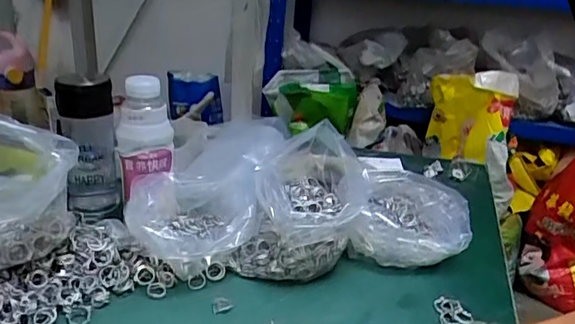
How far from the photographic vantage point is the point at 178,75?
226.9cm

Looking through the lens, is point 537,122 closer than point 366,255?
No

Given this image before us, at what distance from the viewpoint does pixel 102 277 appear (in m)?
0.55

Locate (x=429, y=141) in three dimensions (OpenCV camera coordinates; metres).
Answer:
(0.491, -0.071, 1.761)

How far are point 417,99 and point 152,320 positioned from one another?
5.116 feet

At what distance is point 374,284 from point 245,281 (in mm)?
148

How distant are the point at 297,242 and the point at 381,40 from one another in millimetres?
1515

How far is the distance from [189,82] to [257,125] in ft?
5.32

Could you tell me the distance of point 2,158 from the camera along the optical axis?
0.68 metres

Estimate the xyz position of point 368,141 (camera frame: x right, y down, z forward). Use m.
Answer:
(0.285, -0.072, 1.796)

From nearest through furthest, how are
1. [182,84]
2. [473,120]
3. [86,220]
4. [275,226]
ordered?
[275,226] < [86,220] < [473,120] < [182,84]

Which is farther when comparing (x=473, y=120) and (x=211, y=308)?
(x=473, y=120)

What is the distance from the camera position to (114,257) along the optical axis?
0.56 meters

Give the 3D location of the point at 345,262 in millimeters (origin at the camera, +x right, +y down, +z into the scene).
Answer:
(70, 122, 622)

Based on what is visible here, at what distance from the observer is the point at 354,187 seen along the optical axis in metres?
0.63

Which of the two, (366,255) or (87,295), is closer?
(87,295)

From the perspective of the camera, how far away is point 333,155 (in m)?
0.70

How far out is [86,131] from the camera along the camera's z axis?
2.334 feet

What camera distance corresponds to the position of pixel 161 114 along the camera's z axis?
622mm

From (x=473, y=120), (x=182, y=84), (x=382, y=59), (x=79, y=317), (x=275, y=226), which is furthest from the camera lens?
(x=182, y=84)

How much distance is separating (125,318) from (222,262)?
0.12 meters

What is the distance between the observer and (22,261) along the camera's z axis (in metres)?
0.49

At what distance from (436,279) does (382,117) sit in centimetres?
124.3
